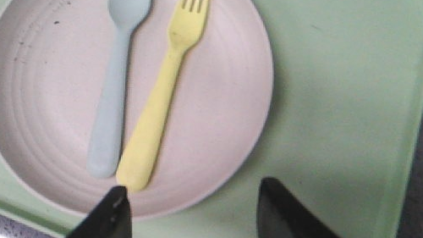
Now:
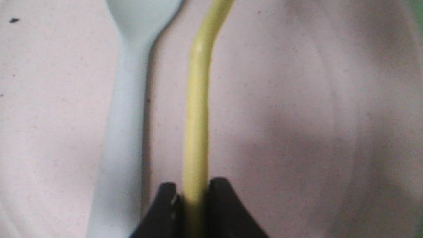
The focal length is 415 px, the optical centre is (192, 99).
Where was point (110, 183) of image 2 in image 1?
[106, 106]
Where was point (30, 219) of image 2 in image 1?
[57, 131]
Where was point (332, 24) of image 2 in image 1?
[227, 24]
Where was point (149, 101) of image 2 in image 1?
[130, 63]
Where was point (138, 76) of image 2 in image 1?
[124, 49]
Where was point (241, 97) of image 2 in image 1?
[181, 62]
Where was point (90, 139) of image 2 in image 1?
[95, 85]
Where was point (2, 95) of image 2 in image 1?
[45, 62]
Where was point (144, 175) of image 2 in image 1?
[125, 103]
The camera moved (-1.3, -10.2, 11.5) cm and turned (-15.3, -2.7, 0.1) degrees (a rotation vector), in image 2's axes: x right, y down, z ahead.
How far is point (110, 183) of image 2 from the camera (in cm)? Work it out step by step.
Match in image 1: (106, 106)
Lens distortion: small
Without the rotation = (106, 106) rotated by (15.3, 2.7, -0.1) degrees = (124, -6)
Disparity in y = -6 - 183 = -189 px
Pixels from centre = -6 - 99 = -105 px
Depth = (focal length * move down - pixels from centre * move ahead) / disparity = (415 * (-10.2) - (-105) * 11.5) / (-189) = (-4233 - (-1207.5)) / (-189) = -3025.5 / (-189) = 16.0 cm
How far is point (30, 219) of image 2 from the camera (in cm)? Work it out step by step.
Match in image 1: (57, 131)
Lens distortion: small
Without the rotation = (57, 131) rotated by (15.3, 2.7, -0.1) degrees = (77, 20)
Disparity in y = 20 - 219 = -199 px
Pixels from centre = 20 - 99 = -79 px
Depth = (focal length * move down - pixels from centre * move ahead) / disparity = (415 * (-10.2) - (-79) * 11.5) / (-199) = (-4233 - (-908.5)) / (-199) = -3324.5 / (-199) = 16.7 cm
